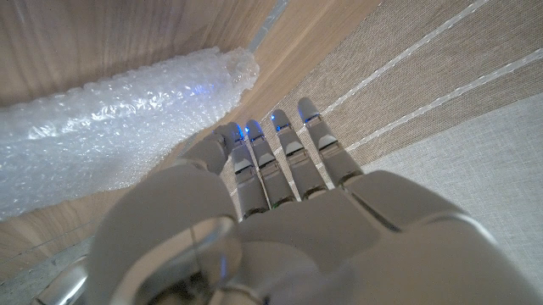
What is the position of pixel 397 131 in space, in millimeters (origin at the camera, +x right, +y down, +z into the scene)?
(290, -53, 421)

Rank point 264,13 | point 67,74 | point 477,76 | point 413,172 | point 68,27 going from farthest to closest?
point 413,172 > point 477,76 > point 264,13 > point 67,74 > point 68,27

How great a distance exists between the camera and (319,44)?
1.181 feet

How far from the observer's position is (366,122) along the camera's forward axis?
44.9 cm

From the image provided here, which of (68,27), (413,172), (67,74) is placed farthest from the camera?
(413,172)

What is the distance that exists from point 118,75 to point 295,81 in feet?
1.305

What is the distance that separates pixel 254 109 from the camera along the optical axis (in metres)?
0.482

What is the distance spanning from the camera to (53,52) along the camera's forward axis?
119 mm

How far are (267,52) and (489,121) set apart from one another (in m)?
0.410

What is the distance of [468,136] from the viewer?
359 mm

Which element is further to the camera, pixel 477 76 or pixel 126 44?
pixel 477 76

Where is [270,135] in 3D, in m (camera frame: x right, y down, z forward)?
(0.009, -0.066, 0.606)

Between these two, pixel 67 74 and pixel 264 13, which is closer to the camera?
pixel 67 74

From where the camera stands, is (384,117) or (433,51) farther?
(384,117)

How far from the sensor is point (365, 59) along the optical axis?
41.0cm

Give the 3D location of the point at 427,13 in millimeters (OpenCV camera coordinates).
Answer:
(286, -236, 337)

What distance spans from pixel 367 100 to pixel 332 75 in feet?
0.324

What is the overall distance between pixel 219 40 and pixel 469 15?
0.414 m

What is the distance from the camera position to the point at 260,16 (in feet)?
0.647

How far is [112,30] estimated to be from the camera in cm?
12.8

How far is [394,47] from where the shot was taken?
0.376m

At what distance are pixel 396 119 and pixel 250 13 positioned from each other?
14.98 inches

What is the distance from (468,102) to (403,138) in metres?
0.113
